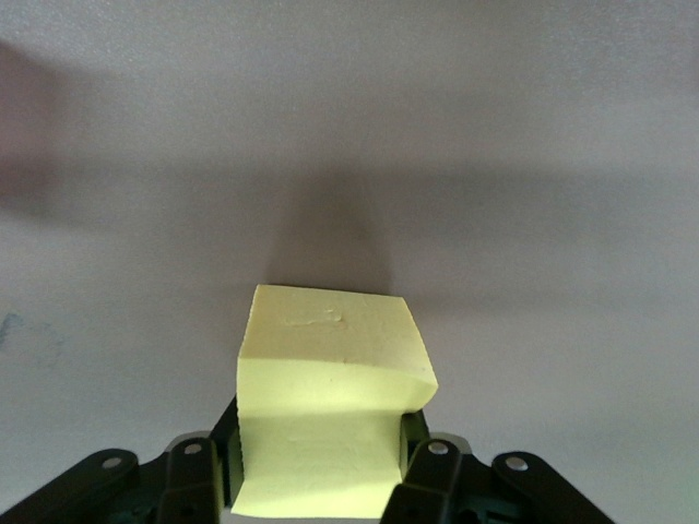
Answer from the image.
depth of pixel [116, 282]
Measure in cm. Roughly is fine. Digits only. 17
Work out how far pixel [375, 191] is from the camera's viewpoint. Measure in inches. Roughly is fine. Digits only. 7
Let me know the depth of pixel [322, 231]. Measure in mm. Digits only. 175
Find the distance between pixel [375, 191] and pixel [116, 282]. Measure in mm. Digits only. 113
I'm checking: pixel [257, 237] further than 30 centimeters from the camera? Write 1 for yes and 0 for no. 0
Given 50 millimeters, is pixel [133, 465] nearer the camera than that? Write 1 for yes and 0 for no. 0
